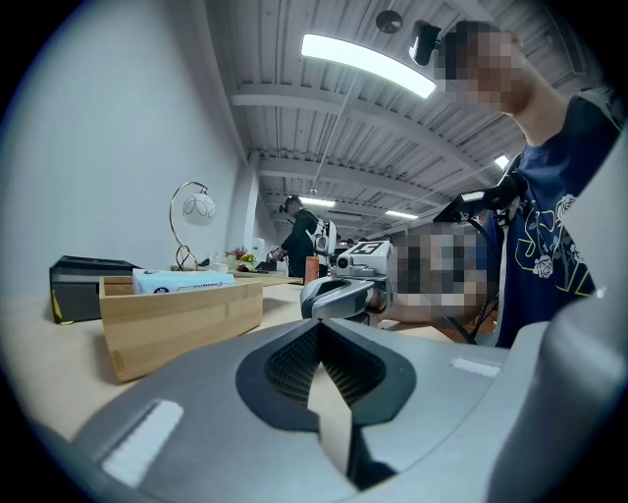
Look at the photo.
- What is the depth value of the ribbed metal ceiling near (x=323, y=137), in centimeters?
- around 222.8 centimeters
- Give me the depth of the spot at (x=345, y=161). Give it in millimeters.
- around 2883 millimeters
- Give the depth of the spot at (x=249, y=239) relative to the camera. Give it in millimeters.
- around 2700 millimeters
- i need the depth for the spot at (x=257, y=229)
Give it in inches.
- around 158.0 inches
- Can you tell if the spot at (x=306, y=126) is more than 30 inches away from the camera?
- yes
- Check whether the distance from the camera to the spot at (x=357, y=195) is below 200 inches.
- yes
